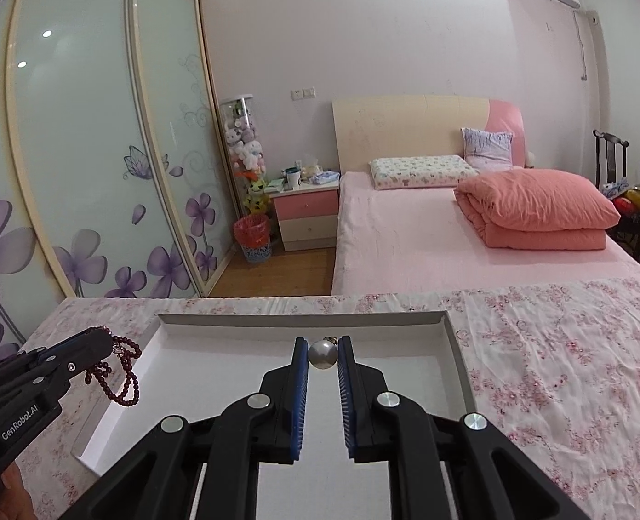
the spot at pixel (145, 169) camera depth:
1.2 m
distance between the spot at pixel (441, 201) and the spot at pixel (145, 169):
1.6 m
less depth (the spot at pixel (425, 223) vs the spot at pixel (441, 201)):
The spot at pixel (425, 223)
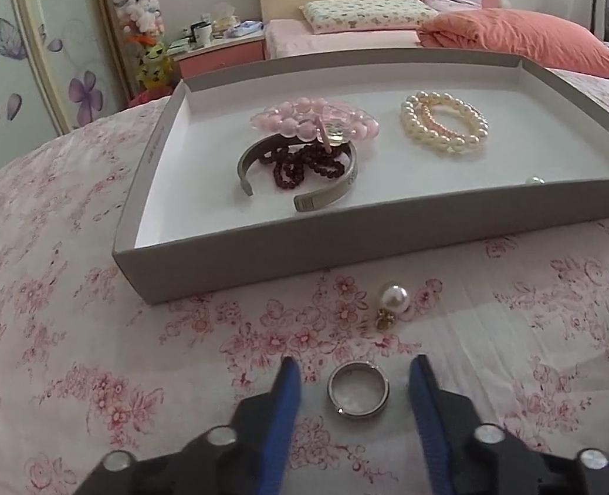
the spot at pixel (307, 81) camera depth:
0.3 m
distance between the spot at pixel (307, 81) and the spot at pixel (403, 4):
1.8 m
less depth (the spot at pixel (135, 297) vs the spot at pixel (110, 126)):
The spot at pixel (135, 297)
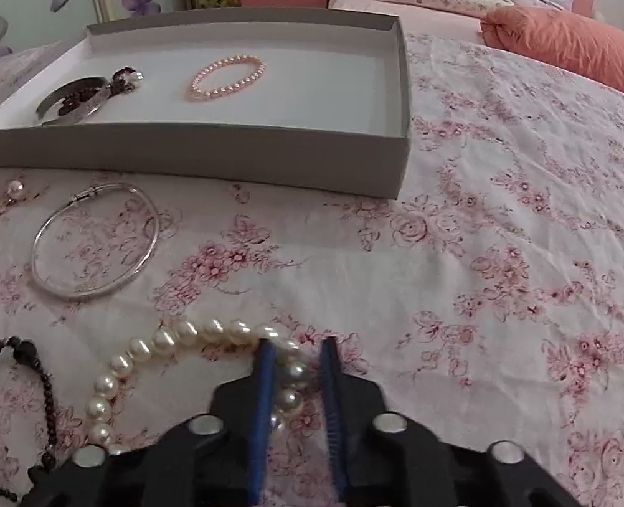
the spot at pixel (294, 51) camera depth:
0.3 m
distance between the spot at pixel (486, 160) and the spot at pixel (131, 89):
0.3 m
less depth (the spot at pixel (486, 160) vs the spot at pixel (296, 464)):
The spot at pixel (296, 464)
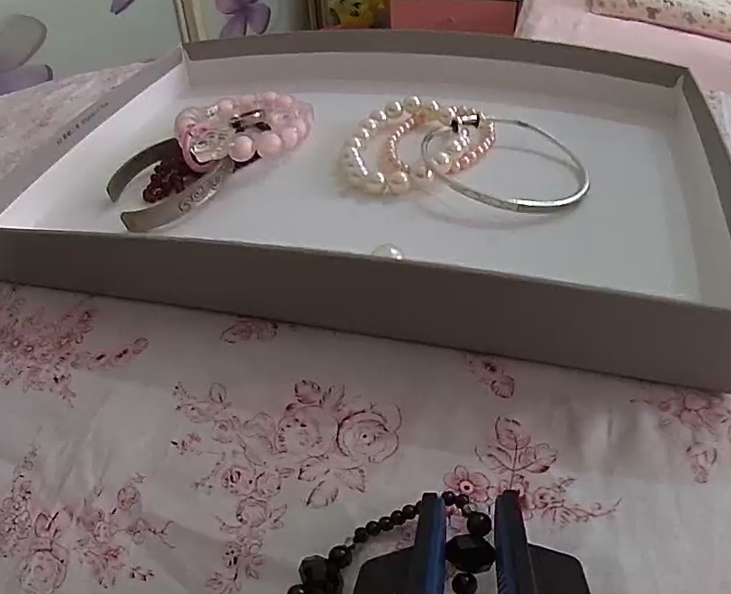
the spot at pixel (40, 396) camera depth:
0.2 m
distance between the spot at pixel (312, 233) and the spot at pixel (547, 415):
0.1 m
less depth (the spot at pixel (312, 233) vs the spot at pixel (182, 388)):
The spot at pixel (182, 388)
